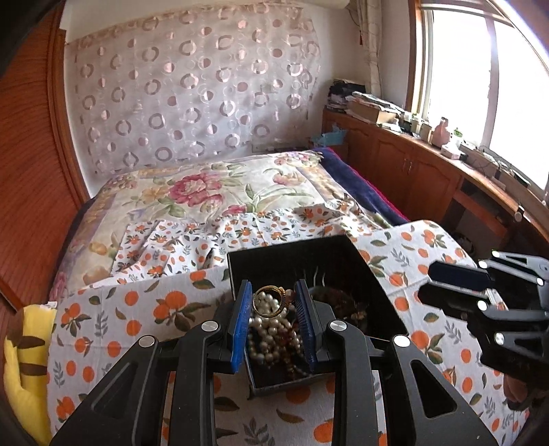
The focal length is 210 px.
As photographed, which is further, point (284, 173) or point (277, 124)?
point (277, 124)

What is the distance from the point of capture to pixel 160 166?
5.662 feet

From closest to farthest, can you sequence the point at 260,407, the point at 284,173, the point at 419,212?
the point at 260,407, the point at 284,173, the point at 419,212

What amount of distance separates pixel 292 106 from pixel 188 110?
38.25 inches

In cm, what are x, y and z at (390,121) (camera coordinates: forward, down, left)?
(137.0, -92.1, -96.4)

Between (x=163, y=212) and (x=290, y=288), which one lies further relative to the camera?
(x=163, y=212)

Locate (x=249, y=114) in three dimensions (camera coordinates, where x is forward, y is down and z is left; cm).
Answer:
(172.9, -110.5, 22.8)

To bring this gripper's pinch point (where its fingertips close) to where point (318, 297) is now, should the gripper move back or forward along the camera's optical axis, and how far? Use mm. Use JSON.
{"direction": "forward", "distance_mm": 70}

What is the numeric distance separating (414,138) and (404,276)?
1.488 metres

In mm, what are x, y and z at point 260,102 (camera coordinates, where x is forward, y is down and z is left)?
(1680, -1211, 122)

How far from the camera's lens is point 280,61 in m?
1.446

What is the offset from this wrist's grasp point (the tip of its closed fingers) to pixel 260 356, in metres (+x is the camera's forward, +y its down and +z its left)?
(0.031, 0.072, 0.011)

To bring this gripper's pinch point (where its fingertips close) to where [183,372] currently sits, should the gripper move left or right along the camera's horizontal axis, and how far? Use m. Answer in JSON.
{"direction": "left", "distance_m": 0.028}

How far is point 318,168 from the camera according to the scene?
3.830 feet

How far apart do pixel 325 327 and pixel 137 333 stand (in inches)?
8.36

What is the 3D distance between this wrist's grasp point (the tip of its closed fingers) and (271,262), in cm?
8.4

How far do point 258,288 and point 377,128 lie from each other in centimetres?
164.6

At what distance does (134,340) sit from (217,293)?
11.6cm

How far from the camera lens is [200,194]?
92.8 cm

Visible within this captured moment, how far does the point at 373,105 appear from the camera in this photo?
4.297ft

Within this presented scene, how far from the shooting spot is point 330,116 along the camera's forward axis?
183.4 centimetres

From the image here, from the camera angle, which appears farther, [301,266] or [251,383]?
[301,266]

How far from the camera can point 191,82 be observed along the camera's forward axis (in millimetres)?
1355

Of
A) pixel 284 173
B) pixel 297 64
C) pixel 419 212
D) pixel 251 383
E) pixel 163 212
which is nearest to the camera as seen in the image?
pixel 251 383

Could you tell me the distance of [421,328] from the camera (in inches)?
7.33

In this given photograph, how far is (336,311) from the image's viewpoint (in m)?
0.191

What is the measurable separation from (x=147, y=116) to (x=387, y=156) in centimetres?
201.2
